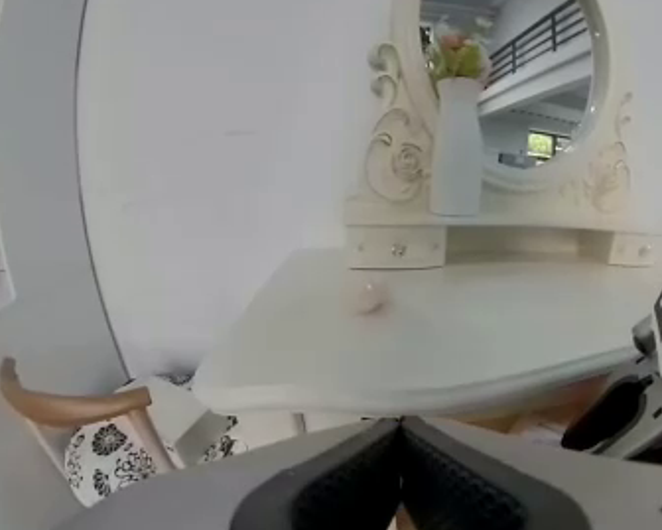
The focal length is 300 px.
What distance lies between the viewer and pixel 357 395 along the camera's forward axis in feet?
0.745

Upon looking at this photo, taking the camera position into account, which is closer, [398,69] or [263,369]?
[263,369]

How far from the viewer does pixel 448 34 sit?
39.4 centimetres

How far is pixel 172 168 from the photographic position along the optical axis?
639 millimetres

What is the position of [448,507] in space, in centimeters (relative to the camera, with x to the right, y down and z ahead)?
(3.1, 7.2, 6.7)

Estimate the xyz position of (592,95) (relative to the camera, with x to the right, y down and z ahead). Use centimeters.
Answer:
(59.3, -42.5, 48.2)

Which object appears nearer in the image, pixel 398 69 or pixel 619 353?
pixel 619 353

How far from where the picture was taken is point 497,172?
1.757ft

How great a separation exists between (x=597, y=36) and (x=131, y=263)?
126.6cm

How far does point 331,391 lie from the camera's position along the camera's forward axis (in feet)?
0.763

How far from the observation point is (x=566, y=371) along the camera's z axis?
210 millimetres

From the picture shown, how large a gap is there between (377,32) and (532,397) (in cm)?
65.9

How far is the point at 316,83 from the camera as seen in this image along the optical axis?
554 millimetres

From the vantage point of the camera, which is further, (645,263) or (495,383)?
(645,263)

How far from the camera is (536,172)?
1.734ft

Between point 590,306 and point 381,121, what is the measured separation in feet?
1.592

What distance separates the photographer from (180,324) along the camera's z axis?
2.462 feet

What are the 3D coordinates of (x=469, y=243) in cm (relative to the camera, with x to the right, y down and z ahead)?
(29.7, -5.0, 59.2)

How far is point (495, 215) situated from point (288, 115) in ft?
1.516

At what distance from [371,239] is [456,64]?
1.081 ft

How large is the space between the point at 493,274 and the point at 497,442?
44.2 cm

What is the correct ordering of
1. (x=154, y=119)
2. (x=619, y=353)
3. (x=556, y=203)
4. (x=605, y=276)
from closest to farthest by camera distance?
(x=619, y=353), (x=605, y=276), (x=556, y=203), (x=154, y=119)

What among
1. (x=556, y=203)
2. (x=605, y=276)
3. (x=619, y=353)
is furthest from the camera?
(x=556, y=203)
